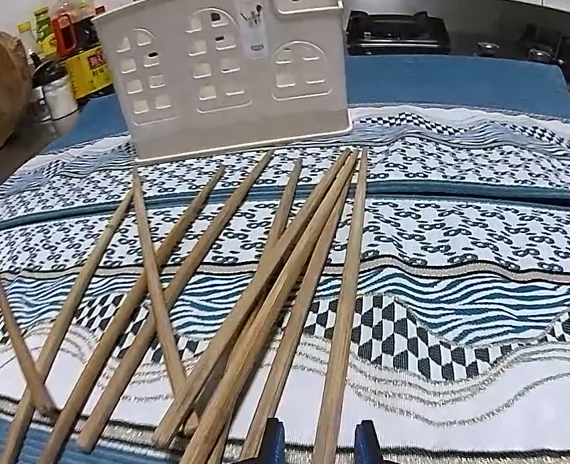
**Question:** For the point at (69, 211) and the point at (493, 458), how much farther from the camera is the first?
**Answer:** The point at (69, 211) is farther by 19.6 centimetres.

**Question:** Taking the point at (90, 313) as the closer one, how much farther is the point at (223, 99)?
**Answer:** Roughly 11.1 centimetres.

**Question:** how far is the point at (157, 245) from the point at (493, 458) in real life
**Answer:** It's about 21.4 centimetres.

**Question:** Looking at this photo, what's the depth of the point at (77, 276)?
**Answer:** Roughly 22.9 centimetres from the viewpoint.

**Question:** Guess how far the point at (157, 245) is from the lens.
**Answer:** The camera is 24.8 centimetres from the point at (157, 245).

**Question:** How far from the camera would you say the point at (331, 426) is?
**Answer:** The point at (331, 426) sits about 13.3 centimetres away.

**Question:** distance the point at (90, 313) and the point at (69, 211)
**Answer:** Just about 13.8 centimetres.

